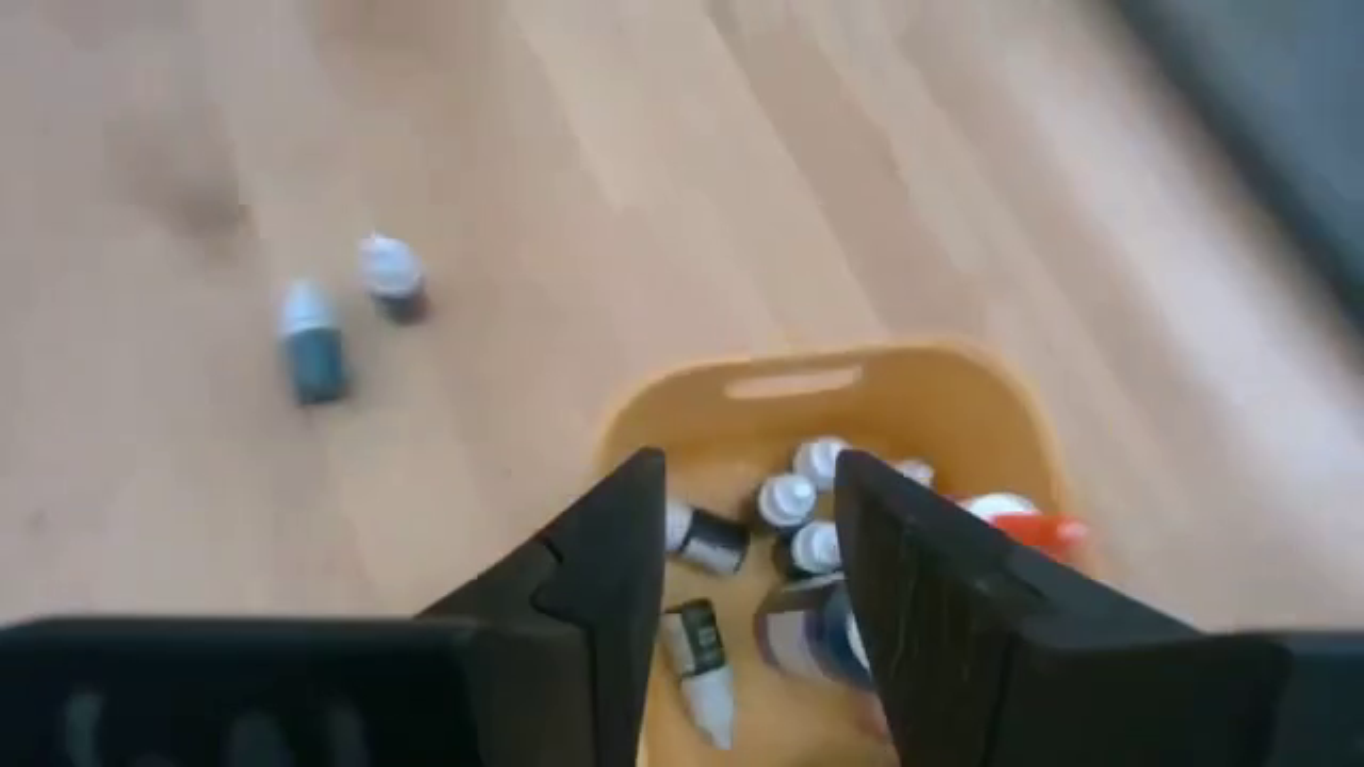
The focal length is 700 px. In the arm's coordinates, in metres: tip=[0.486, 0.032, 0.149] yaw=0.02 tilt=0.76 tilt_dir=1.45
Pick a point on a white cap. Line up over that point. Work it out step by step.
White cap: at (789, 493)
Going straight down, the gripper lands at: (656, 598)
Offset right in the picture ~ 0.042 m
Offset up in the picture ~ 0.032 m
Picture right, in the arm's axes = (cos(yaw), sin(yaw)) = (cos(0.02), sin(0.02)) = (1.000, 0.020)
Picture up, in the arm's axes = (-sin(yaw), cos(yaw)) = (-0.020, 1.000)
Move = offset right * picture right + offset up * picture up = 0.042 * (1.000, 0.020) + 0.032 * (-0.020, 1.000) = (0.041, 0.033) m
Goal = tip + move = (0.486, 0.032) + (0.041, 0.033) = (0.527, 0.065) m
Distance to move = sqrt(0.041**2 + 0.033**2) = 0.053 m
Lined up before moving (within 0.02 m)? 0.053 >= 0.02, so no
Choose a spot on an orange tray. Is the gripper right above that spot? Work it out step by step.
Orange tray: at (921, 401)
Going straight down, the gripper lands at: (656, 598)
Offset right in the picture ~ 0.088 m
Offset up in the picture ~ 0.063 m
Picture right, in the arm's axes = (cos(yaw), sin(yaw)) = (cos(0.02), sin(0.02)) = (1.000, 0.020)
Picture up, in the arm's axes = (-sin(yaw), cos(yaw)) = (-0.020, 1.000)
Move = offset right * picture right + offset up * picture up = 0.088 * (1.000, 0.020) + 0.063 * (-0.020, 1.000) = (0.087, 0.065) m
Goal = tip + move = (0.486, 0.032) + (0.087, 0.065) = (0.573, 0.097) m
Distance to move = sqrt(0.087**2 + 0.065**2) = 0.109 m
Lined up (within 0.02 m)? 0.109 >= 0.02, so no
